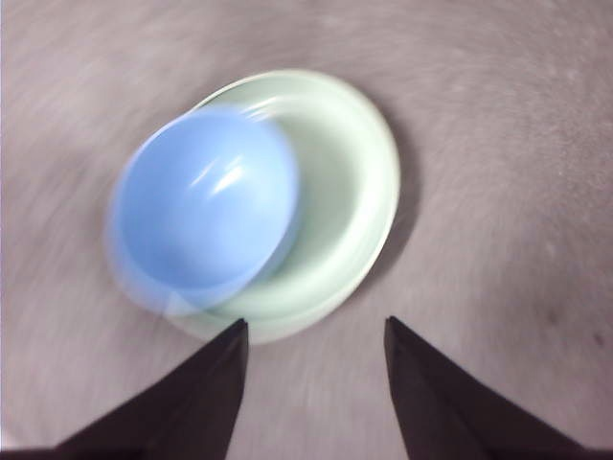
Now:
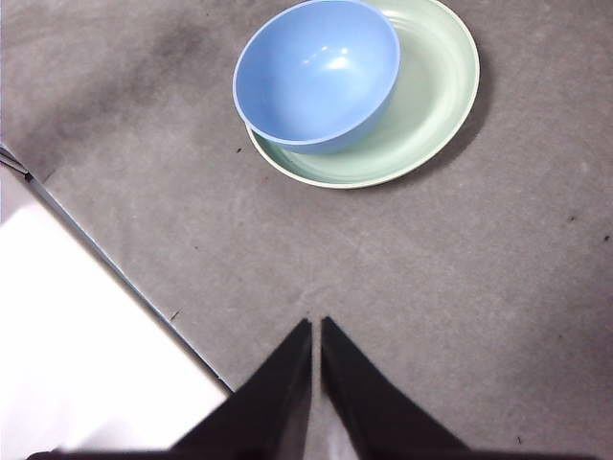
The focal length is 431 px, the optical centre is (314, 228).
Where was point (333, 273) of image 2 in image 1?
[283, 446]
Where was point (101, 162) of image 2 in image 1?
[0, 340]
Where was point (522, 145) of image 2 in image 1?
[469, 233]
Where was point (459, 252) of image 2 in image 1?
hidden
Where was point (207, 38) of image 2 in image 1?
[94, 164]
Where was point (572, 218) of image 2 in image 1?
[552, 321]
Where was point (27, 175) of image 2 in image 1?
out of view
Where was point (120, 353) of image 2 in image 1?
out of view
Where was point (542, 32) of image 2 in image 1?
[461, 84]
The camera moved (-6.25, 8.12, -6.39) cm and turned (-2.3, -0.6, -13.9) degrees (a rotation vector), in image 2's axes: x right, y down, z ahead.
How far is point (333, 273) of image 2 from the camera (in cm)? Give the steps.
Same point in image 1: (283, 446)
Lens distortion: small
Without the rotation = (283, 446) rotated by (2.3, 0.6, 13.9) degrees = (240, 412)
Shift in y = 412 - 273 = 139 px
Pixels from centre = 412 - 228 = 184 px
Depth = (focal length * move down - pixels from centre * move ahead) / shift = (431 * 8.12 - 184 * (-6.39)) / 139 = (3499.72 - (-1175.76)) / 139 = 4675.48 / 139 = 33.6 cm
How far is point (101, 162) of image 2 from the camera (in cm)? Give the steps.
Same point in image 1: (0, 340)
Lens distortion: small
Without the rotation = (0, 340) rotated by (2.3, 0.6, 13.9) degrees = (-7, 244)
Shift in x = -7 - 101 = -108 px
Pixels from centre = -7 - 314 = -321 px
Depth = (focal length * move right - pixels from centre * move ahead) / shift = (431 * (-6.25) - (-321) * (-6.39)) / (-108) = (-2693.75 - 2051.19) / (-108) = -4744.94 / (-108) = 43.9 cm
